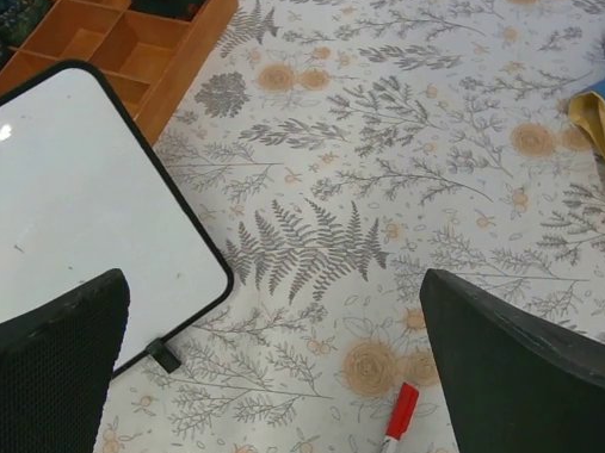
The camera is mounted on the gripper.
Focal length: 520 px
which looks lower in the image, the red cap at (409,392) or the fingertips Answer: the red cap at (409,392)
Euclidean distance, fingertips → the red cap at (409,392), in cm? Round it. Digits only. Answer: 27
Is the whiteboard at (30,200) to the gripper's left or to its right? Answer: left
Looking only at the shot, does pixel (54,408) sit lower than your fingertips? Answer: yes
